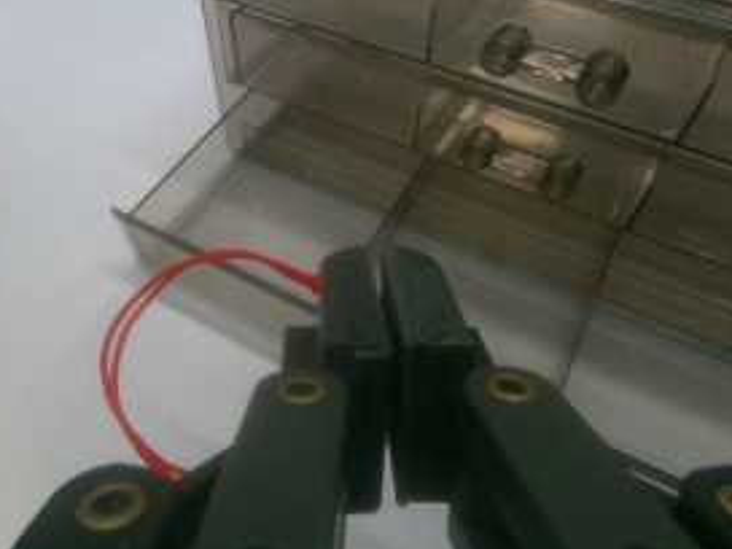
Query: Which one is less deep in the scene, the spot at pixel x=184, y=448 or the spot at pixel x=612, y=14?
Result: the spot at pixel x=612, y=14
Query: Which one is less deep in the scene, the spot at pixel x=203, y=189 or the spot at pixel x=378, y=388?
Result: the spot at pixel x=378, y=388
Query: Which one is less deep in the scene, the spot at pixel x=391, y=445 or the spot at pixel x=262, y=275?
Result: the spot at pixel x=391, y=445
Query: depth of the spot at pixel x=542, y=278
Round it. Spell it out.
Result: eight inches
